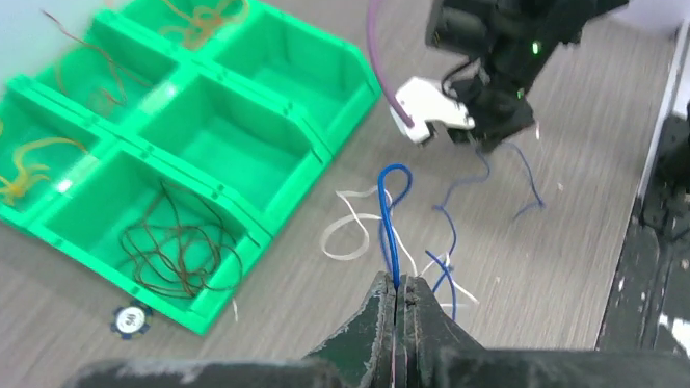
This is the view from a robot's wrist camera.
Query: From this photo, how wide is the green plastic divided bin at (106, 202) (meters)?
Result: 0.12 m
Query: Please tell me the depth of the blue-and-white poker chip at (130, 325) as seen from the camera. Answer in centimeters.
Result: 46 cm
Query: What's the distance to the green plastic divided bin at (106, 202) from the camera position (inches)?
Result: 19 in
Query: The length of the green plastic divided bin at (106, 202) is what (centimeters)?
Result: 18 cm
